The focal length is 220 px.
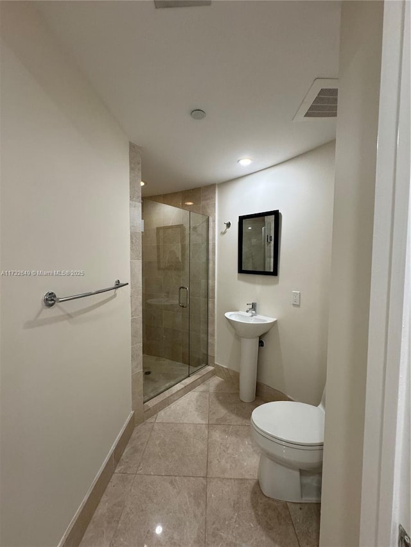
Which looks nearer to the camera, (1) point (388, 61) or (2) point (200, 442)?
(1) point (388, 61)

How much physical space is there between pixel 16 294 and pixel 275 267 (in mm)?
1892

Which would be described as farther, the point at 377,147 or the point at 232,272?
the point at 232,272

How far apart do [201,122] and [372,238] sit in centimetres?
133

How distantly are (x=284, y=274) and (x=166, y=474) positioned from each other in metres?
1.74

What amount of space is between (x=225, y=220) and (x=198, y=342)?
1.52 metres

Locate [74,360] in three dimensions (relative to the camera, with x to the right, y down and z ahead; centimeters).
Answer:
(-62, 41, 105)

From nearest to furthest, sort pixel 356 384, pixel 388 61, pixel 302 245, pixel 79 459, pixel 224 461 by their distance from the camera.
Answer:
pixel 388 61 < pixel 356 384 < pixel 79 459 < pixel 224 461 < pixel 302 245

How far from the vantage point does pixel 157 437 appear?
67.5 inches

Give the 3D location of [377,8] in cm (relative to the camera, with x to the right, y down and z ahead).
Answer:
(44, -69, 57)

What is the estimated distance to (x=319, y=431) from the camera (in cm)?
118

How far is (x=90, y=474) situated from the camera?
1.17 m

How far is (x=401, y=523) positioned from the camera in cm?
46

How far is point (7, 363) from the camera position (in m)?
0.72

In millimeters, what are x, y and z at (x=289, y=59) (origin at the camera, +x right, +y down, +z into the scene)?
(375, -956, 986)

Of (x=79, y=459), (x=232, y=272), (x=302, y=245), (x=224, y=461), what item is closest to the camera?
(x=79, y=459)

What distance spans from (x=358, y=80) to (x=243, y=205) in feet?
5.68

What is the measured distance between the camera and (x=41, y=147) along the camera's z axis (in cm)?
85

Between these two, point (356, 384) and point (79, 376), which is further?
point (79, 376)

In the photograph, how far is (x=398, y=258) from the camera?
1.56ft

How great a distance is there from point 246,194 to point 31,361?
220 cm

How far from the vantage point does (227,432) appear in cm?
178

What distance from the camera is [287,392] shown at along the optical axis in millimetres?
2057
